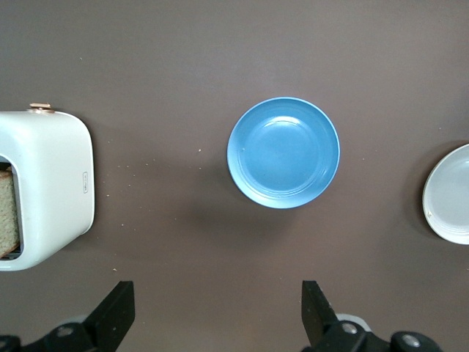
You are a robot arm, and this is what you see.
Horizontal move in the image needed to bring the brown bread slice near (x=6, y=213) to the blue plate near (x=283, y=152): right.
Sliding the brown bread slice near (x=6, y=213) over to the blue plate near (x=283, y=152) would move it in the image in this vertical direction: up.
